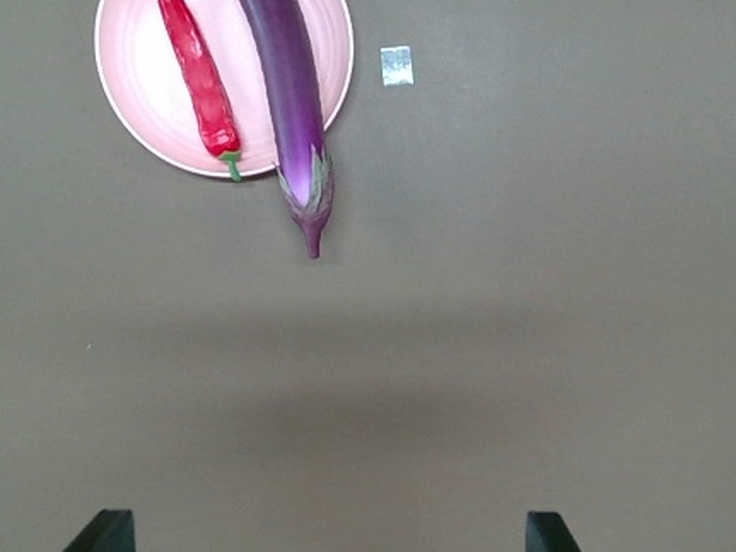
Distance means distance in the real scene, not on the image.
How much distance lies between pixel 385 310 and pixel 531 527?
0.421m

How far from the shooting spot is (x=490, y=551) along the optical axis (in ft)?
1.954

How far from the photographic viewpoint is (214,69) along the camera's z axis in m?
0.513

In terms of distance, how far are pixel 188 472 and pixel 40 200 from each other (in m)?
0.263

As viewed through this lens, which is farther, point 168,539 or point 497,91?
point 168,539

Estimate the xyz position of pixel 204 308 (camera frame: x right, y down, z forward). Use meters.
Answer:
(-0.138, 0.027, 0.561)

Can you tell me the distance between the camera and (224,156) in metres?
0.517

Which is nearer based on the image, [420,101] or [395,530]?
[420,101]

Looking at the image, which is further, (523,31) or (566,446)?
(566,446)

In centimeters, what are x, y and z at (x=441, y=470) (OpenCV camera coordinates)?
(6.5, 17.2, 58.4)

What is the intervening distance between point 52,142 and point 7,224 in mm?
79

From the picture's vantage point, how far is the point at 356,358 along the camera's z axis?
56.8cm

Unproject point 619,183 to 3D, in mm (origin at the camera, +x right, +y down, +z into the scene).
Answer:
(209, -77, 548)

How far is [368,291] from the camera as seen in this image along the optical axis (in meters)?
0.560

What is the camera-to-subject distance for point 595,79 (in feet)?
1.755

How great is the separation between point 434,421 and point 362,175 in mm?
221

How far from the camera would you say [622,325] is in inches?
22.27

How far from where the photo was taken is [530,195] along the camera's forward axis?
1.801 ft

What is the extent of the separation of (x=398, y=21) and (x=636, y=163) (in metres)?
0.227

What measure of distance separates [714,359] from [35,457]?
0.600m

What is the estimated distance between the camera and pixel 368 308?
1.843 ft
